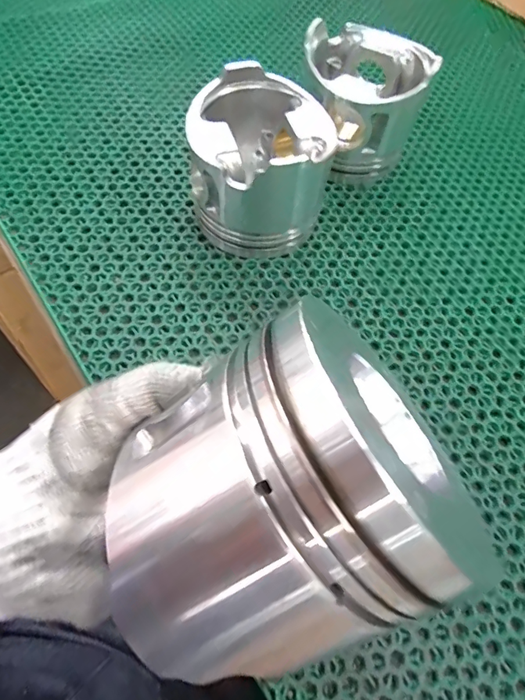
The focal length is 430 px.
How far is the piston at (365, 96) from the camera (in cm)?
40.6
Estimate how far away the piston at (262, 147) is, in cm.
35.7
